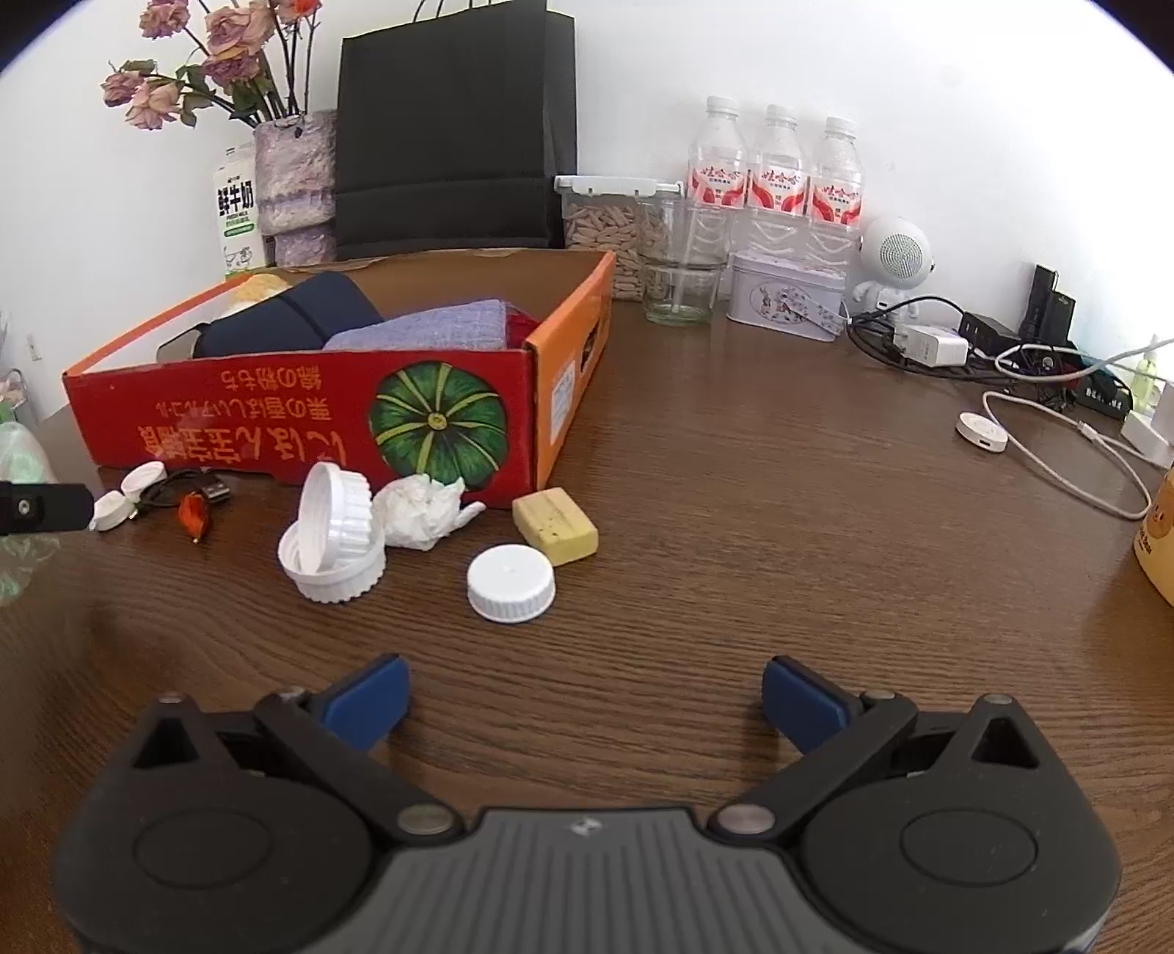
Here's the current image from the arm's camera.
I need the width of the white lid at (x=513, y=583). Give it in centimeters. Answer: approximately 3.0 centimeters
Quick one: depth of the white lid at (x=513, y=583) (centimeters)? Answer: approximately 17.9 centimeters
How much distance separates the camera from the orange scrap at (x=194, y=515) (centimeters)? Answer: approximately 20.2 centimeters
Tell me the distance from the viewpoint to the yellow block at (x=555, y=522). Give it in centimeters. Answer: approximately 20.2 centimeters
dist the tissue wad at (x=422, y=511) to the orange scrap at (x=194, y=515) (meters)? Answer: approximately 0.118 meters
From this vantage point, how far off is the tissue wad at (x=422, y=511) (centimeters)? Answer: approximately 19.9 centimeters
